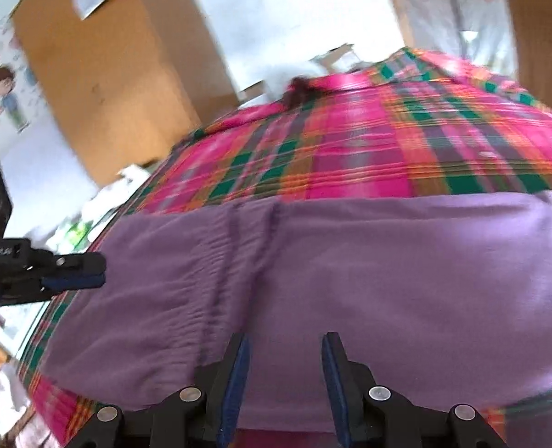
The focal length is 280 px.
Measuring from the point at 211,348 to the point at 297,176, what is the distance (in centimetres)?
21.3

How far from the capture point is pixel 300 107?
56.1 centimetres

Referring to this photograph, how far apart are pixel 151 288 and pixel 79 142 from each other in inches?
60.09

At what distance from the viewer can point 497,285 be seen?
0.120 meters

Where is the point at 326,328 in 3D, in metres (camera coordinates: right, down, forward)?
(0.026, 0.054, 0.139)

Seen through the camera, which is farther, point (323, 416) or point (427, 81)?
point (427, 81)

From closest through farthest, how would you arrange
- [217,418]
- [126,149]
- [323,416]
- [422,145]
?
[217,418]
[323,416]
[422,145]
[126,149]

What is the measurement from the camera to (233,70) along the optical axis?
4.820 feet

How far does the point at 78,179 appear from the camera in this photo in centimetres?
133.4

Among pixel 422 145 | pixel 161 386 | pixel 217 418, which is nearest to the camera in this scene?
pixel 217 418

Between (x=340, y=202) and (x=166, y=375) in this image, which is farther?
(x=340, y=202)

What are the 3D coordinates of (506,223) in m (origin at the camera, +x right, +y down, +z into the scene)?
(0.153, -0.007, 0.145)

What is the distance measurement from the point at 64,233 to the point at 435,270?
114.0 centimetres

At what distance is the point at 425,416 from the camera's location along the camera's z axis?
0.059 meters

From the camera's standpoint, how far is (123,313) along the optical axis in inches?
7.68

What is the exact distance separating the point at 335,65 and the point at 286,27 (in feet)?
1.178

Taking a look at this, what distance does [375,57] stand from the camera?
4.076 feet

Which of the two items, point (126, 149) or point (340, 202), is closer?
point (340, 202)

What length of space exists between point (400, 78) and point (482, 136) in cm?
32.0

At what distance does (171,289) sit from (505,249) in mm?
227

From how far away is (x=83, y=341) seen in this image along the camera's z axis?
0.195 metres

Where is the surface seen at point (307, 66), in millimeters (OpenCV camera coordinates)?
(161, -872, 1375)

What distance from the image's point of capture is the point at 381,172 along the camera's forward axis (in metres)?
0.260
